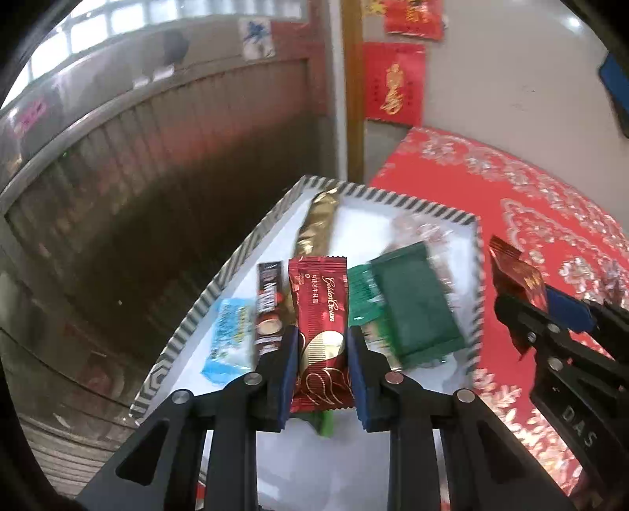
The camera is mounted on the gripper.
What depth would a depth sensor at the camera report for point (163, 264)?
around 30.2cm

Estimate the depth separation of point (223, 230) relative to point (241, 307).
around 20.4cm

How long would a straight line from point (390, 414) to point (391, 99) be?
around 73.4cm

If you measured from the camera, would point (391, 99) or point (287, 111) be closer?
point (287, 111)

